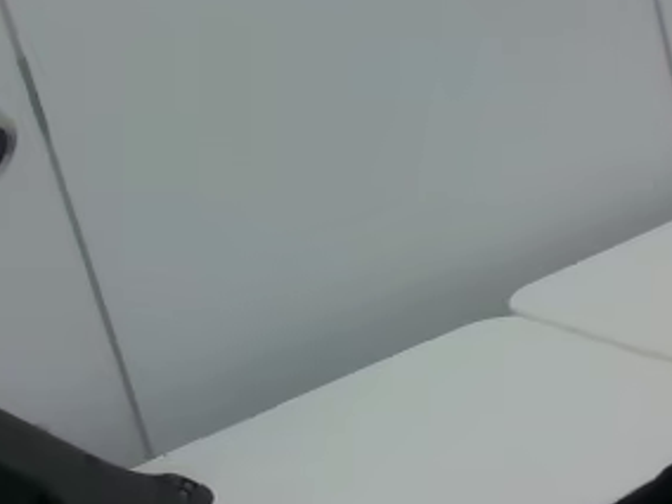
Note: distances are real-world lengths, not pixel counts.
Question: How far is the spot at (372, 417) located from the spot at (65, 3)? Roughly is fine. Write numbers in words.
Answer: Twenty-eight centimetres.

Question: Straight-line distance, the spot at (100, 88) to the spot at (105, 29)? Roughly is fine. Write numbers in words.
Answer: Three centimetres.

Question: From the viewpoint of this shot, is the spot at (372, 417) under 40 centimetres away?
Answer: No.

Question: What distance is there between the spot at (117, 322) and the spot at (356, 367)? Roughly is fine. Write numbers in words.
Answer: Fifteen centimetres.

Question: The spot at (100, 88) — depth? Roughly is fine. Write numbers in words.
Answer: Seventy-nine centimetres.

